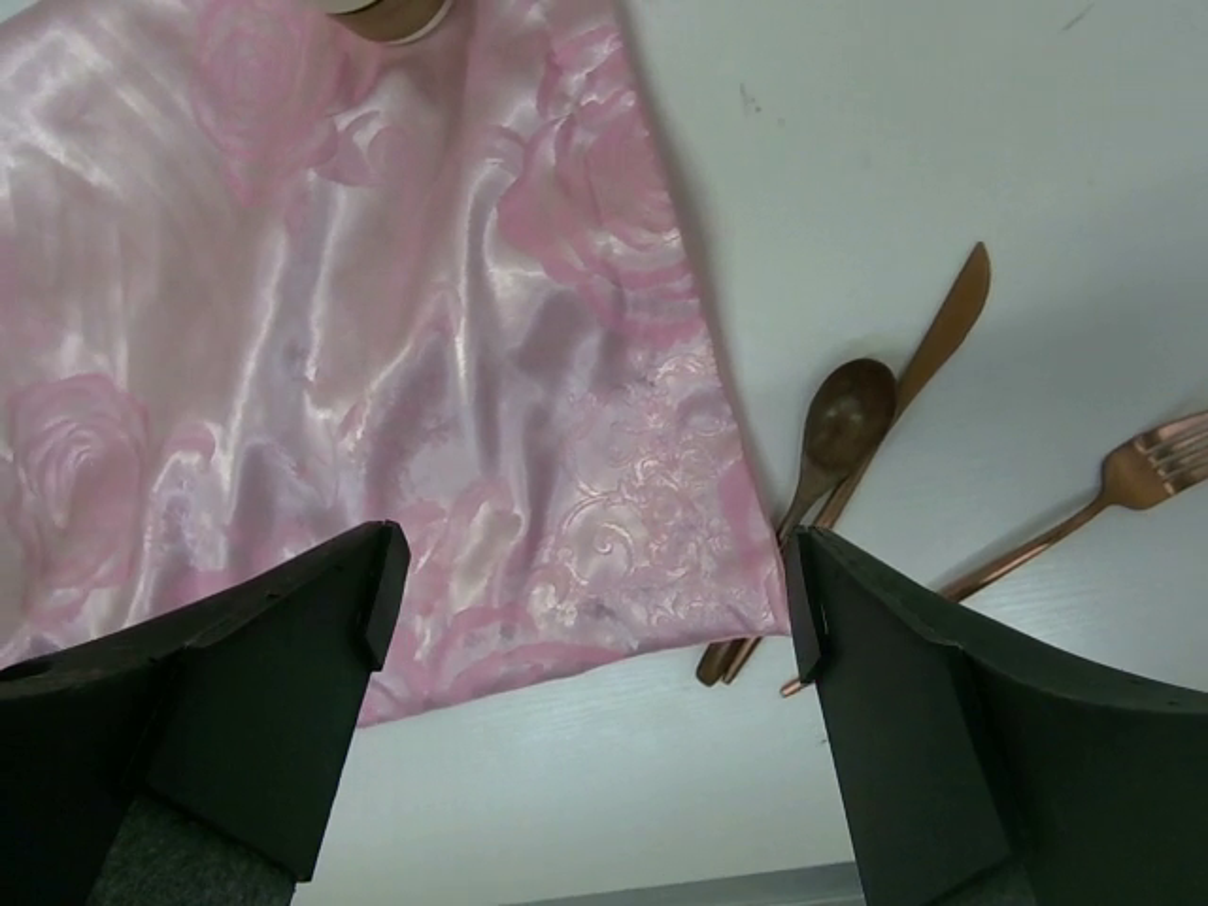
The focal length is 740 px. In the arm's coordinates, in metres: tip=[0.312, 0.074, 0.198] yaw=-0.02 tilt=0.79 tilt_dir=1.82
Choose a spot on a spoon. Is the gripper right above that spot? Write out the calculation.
Spoon: at (854, 406)
Where the gripper would land: (714, 446)
Error right in the picture ≈ 0.056 m
Error up in the picture ≈ 0.019 m
Picture right, in the arm's axes = (cos(yaw), sin(yaw)) = (cos(-0.02), sin(-0.02)) = (1.000, -0.020)
Picture up, in the arm's axes = (-sin(yaw), cos(yaw)) = (0.020, 1.000)
Move = error right × picture right + error up × picture up = 0.056 × (1.000, -0.020) + 0.019 × (0.020, 1.000) = (0.056, 0.018) m
Target = tip + move = (0.312, 0.074) + (0.056, 0.018) = (0.368, 0.092) m
Length of the move = √(0.056² + 0.018²) = 0.059 m
Lined up (within 0.02 m)? 0.059 ≥ 0.02, so no
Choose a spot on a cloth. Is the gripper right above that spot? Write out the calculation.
Cloth: at (333, 282)
Where the gripper would land: (714, 446)
Error right in the picture ≈ -0.173 m
Error up in the picture ≈ 0.072 m
Picture right, in the arm's axes = (cos(yaw), sin(yaw)) = (cos(-0.02), sin(-0.02)) = (1.000, -0.020)
Picture up, in the arm's axes = (-sin(yaw), cos(yaw)) = (0.020, 1.000)
Move = error right × picture right + error up × picture up = -0.173 × (1.000, -0.020) + 0.072 × (0.020, 1.000) = (-0.172, 0.075) m
Target = tip + move = (0.312, 0.074) + (-0.172, 0.075) = (0.140, 0.149) m
Length of the move = √((-0.172)² + 0.075²) = 0.188 m
Lined up (within 0.02 m)? 0.188 ≥ 0.02, so no
